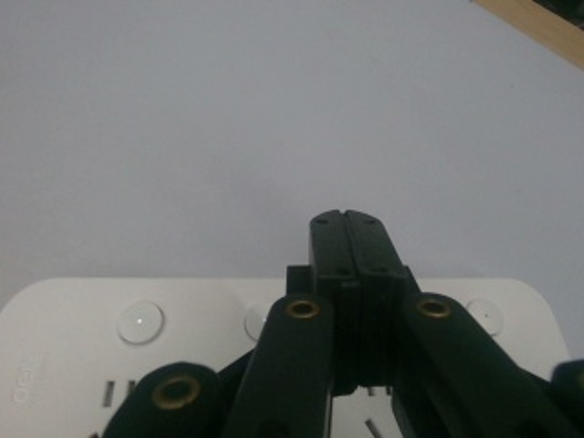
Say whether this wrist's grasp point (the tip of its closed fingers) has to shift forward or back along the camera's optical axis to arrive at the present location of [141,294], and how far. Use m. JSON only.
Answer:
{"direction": "forward", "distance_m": 0.028}

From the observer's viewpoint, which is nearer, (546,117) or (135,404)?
(135,404)

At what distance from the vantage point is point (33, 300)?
135 mm

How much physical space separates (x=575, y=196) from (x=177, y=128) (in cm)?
23.7

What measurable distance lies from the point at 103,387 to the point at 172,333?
26 millimetres

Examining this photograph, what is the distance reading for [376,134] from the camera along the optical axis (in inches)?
9.39

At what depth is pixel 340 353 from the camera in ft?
0.241

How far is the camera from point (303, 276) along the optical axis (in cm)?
8.6

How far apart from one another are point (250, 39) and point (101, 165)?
135mm

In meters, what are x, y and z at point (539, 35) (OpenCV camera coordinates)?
(0.214, -0.159, 0.337)

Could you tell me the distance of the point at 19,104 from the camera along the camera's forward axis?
21.5 centimetres

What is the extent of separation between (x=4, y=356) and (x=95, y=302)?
0.030 m

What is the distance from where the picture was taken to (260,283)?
0.485 ft

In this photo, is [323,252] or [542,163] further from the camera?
[542,163]

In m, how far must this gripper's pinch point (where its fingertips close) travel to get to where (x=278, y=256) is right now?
0.079

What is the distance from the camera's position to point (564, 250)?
0.213 m

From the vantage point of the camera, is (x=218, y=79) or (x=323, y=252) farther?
(x=218, y=79)

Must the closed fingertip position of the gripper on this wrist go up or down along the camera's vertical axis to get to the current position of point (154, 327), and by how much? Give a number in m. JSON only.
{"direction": "down", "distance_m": 0.030}

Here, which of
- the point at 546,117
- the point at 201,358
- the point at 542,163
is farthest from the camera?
the point at 546,117

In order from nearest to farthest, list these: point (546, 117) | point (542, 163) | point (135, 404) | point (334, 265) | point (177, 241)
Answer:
point (135, 404), point (334, 265), point (177, 241), point (542, 163), point (546, 117)

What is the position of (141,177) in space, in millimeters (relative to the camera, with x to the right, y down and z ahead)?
(-76, -21, 201)

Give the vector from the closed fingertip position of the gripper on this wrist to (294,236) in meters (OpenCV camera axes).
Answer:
(-0.009, 0.002, 0.083)

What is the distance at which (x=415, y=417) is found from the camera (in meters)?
0.064

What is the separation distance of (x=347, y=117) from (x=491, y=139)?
9.4 cm

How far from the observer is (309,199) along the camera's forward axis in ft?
0.682

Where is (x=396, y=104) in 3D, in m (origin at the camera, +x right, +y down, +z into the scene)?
(0.068, -0.074, 0.255)

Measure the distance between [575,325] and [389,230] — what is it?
0.101m
